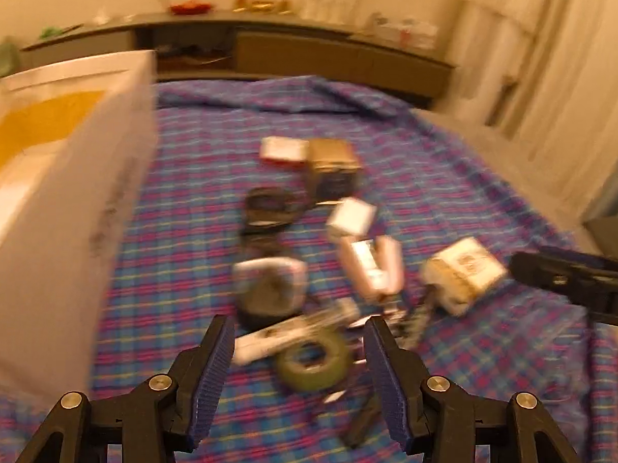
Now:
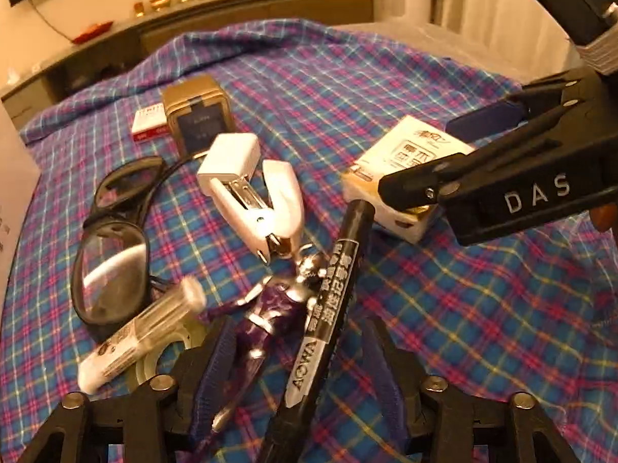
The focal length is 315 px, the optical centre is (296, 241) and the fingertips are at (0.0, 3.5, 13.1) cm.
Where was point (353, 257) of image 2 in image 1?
[430, 318]
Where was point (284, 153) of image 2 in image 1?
[388, 229]
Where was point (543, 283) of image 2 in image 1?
[520, 365]
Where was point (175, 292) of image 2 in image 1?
[333, 307]
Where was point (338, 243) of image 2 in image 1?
[421, 306]
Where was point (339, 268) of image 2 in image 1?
[420, 322]
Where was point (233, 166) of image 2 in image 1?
[355, 227]
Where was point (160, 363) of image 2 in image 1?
[299, 354]
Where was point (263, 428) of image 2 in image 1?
[357, 403]
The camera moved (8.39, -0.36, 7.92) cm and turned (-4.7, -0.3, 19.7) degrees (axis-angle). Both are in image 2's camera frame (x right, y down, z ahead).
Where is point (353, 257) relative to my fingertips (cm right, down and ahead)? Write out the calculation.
In image 1: (430, 318)
Lens distortion: too large to triangulate
Depth by eye ≈ 13.5 cm
Right of the camera = (x - centre x) * depth / focal length = (353 - 296) * 13.5 / 315 = 2.4 cm
Down from the camera = (y - centre y) * depth / focal length = (257 - 241) * 13.5 / 315 = 0.7 cm
Offset = (right, down, depth) - fingertips = (2.4, 0.7, 13.5) - (0.0, 3.5, 13.1) = (2.4, -2.8, 0.4) cm
Between the fingers? no
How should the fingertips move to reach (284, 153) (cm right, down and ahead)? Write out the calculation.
In image 1: (388, 229)
Lens distortion: small
Corrected for the turn = (388, 229) rotated by (4.7, 0.3, -19.7) degrees = (377, 172)
Shift in x = 377 - 284 = 93 px
Pixels from centre = 377 - 296 = 81 px
Depth = (focal length * move right - pixels from centre * move ahead) / shift = (315 * 8.39 - 81 * 7.92) / 93 = (2642.85 - 641.52) / 93 = 2001.33 / 93 = 21.5 cm
Right of the camera ≈ -0.8 cm
Down from the camera ≈ -6.2 cm
Offset = (right, down, depth) - fingertips = (-0.8, -6.2, 21.5) - (0.0, 3.5, 13.1) = (-0.8, -9.7, 8.4) cm
Between the fingers? no
